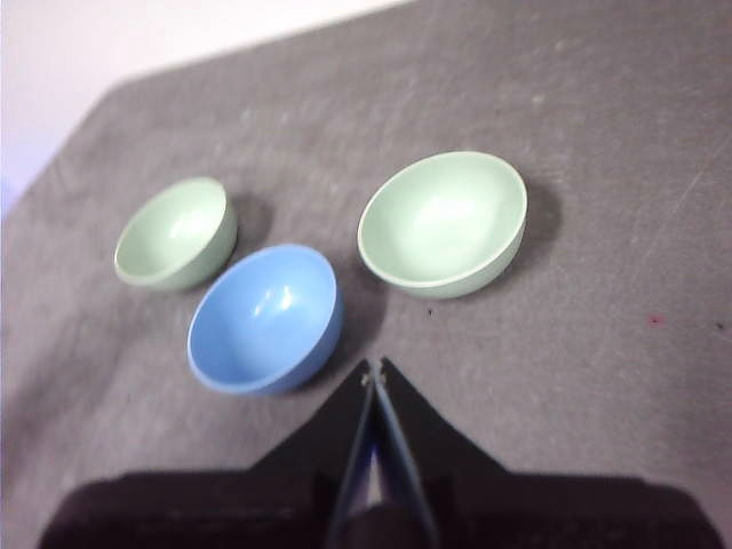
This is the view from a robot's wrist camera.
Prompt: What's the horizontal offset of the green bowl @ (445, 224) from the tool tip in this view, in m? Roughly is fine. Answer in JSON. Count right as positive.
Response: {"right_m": 0.06}

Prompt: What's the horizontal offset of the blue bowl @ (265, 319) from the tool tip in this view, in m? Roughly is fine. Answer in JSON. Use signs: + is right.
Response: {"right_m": -0.10}

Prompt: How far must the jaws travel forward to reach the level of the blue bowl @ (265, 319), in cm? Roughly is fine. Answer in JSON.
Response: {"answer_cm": 31}

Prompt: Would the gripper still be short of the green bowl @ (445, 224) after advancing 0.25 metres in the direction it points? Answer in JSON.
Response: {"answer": true}

